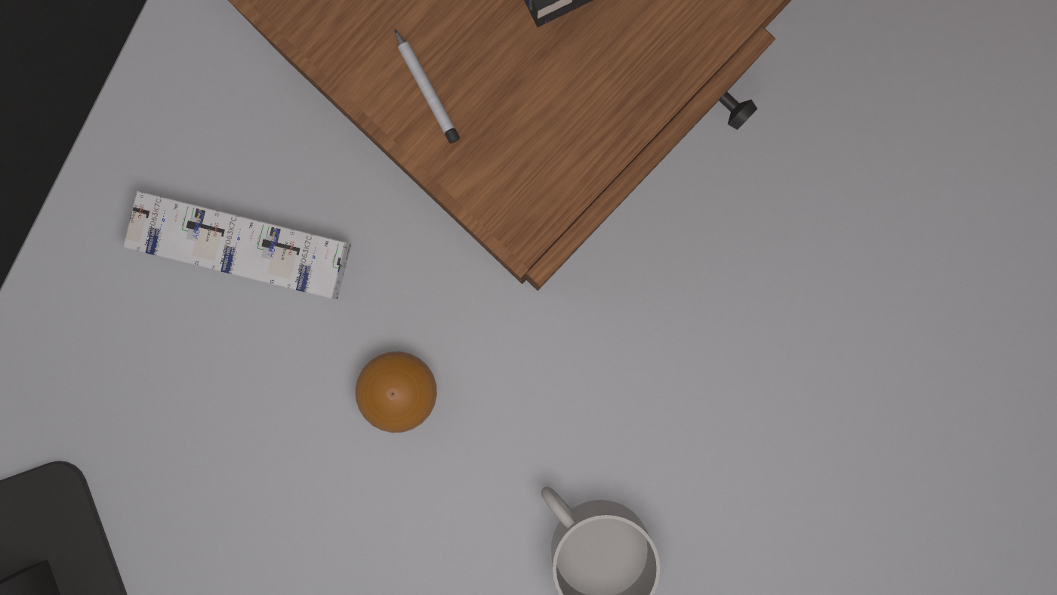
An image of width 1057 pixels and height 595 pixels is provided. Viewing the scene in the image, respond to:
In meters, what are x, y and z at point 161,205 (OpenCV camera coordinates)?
(-0.326, -0.082, 1.246)

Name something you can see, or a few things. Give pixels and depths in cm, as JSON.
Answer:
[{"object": "mug", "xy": [601, 549], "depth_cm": 127.9}]

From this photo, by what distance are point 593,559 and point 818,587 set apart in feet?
0.679

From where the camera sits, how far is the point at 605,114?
1014 mm

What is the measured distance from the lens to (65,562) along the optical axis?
1.273m

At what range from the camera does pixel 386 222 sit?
128.5cm

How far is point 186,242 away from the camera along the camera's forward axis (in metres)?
1.246

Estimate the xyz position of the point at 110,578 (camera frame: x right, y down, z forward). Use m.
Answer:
(-0.379, 0.255, 1.273)

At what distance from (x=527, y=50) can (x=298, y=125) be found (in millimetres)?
344

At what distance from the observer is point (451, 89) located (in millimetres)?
1015

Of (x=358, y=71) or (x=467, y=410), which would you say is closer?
(x=358, y=71)

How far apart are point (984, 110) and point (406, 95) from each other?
0.576 metres

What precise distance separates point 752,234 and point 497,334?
0.823 ft

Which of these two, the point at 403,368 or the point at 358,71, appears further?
the point at 403,368

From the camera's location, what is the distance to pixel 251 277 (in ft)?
4.086

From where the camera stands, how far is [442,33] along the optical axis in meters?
1.015

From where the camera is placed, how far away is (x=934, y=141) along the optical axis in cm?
128.6

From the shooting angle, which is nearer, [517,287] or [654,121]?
[654,121]
